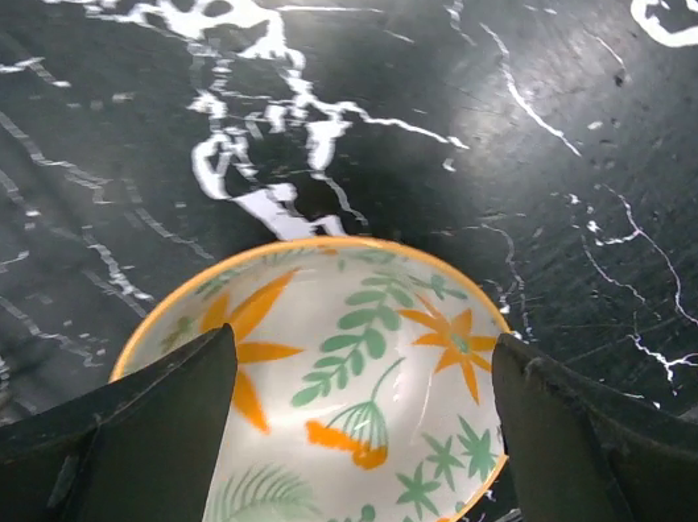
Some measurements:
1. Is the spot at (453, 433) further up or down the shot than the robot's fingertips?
down
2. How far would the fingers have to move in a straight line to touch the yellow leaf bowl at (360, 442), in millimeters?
63
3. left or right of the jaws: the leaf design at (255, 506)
left
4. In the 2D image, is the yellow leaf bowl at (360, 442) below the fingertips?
yes
